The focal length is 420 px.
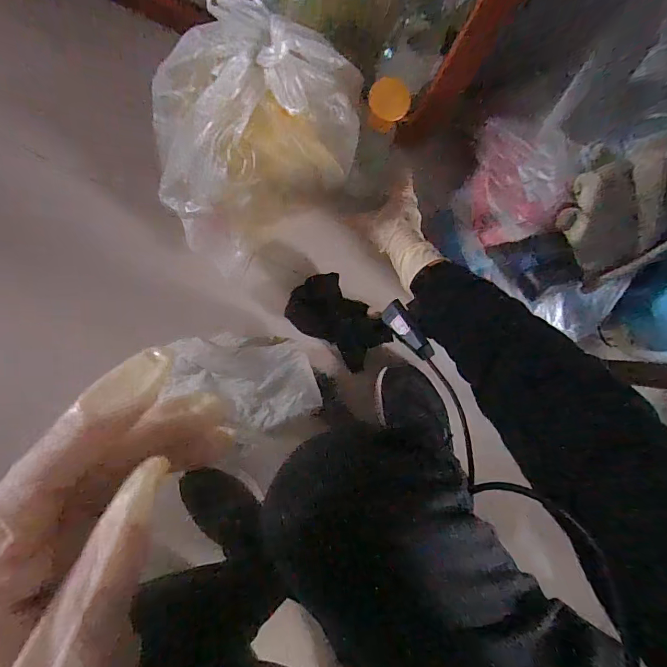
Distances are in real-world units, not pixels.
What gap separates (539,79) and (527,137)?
0.186ft

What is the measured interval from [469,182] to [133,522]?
533 millimetres

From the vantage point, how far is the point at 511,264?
0.527m

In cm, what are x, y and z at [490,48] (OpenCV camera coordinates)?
(17.7, -32.2, 48.0)

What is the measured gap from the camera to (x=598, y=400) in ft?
0.946

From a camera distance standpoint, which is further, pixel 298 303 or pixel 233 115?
pixel 298 303

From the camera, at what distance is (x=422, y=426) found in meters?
0.610

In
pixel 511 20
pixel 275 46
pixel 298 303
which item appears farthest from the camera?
pixel 298 303

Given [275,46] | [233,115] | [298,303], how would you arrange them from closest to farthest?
[275,46], [233,115], [298,303]

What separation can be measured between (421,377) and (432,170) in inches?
11.25

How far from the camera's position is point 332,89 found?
42.5cm

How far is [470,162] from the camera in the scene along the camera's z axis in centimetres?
53.2

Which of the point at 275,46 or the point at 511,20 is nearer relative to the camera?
the point at 275,46

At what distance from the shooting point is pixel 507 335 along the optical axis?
36.3 centimetres

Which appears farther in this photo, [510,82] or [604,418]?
[510,82]

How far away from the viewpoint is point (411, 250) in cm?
45.9

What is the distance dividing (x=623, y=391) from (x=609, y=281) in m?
0.351

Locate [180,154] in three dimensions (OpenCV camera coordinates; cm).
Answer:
(-17.4, -20.2, 47.3)

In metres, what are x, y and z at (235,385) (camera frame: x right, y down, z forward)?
(-0.134, 0.071, 0.564)

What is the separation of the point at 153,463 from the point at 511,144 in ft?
1.732

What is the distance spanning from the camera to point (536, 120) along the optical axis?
48.3 centimetres

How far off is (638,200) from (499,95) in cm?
20.1

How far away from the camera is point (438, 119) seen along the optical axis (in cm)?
53.4
